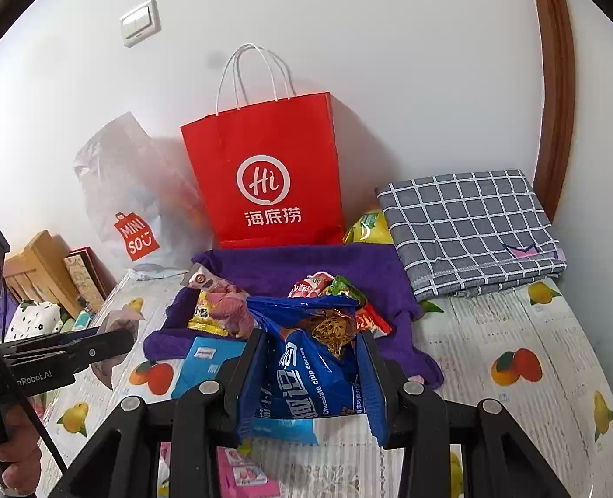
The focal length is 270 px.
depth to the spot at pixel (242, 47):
0.360 m
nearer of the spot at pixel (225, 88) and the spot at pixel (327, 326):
the spot at pixel (327, 326)
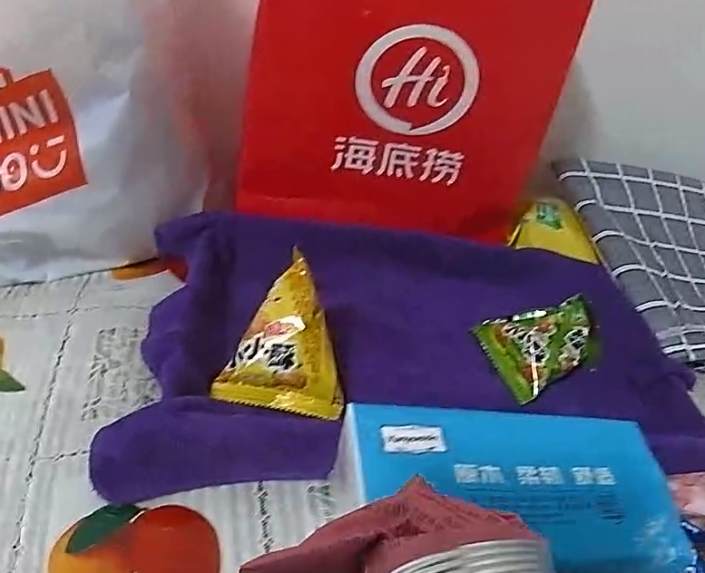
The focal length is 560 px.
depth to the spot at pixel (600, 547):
0.190 m
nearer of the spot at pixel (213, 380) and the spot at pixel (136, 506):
the spot at pixel (136, 506)
